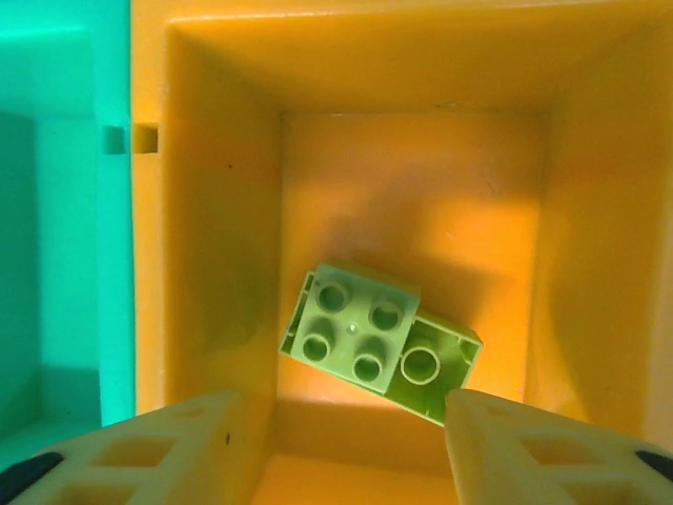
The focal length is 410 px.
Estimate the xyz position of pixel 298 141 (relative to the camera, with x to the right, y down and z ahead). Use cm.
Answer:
(-1.6, -4.5, 16.1)

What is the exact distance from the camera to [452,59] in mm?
107

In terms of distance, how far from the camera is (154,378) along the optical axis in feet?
0.320

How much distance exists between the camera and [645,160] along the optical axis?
86 mm

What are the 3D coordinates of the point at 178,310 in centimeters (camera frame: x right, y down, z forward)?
(-3.9, 1.3, 10.0)

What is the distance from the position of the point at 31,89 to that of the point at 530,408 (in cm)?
18.5

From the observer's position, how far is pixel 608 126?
10.1 centimetres

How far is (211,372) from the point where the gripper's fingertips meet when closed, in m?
0.045

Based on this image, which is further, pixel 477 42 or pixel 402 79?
pixel 402 79

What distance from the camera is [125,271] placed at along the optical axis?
9.9 cm

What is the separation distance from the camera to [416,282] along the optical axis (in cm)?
16.0

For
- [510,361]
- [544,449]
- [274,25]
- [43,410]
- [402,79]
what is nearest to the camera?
[544,449]

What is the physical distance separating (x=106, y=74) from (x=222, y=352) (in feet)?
0.261

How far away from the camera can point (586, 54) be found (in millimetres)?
100

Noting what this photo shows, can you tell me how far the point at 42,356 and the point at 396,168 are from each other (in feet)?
0.624

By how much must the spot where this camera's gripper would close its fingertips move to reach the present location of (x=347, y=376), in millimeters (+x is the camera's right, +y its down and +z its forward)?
(1, 1, 31)

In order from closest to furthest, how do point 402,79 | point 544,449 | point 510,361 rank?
1. point 544,449
2. point 402,79
3. point 510,361

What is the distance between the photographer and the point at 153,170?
0.309 ft

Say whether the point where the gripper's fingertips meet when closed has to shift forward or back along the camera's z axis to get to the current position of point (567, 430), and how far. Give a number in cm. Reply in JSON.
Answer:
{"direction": "back", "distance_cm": 2.3}

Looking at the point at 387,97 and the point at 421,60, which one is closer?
the point at 421,60

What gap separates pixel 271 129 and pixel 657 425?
0.453ft

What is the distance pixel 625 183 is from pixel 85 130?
0.668 ft

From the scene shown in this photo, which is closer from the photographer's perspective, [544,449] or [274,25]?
[544,449]

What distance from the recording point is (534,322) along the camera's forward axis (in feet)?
0.484

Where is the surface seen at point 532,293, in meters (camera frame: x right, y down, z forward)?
(0.072, 0.013, 0.151)

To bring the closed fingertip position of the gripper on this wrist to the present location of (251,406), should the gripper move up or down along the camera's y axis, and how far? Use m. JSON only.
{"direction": "down", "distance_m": 0.020}

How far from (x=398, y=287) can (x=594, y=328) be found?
52 mm
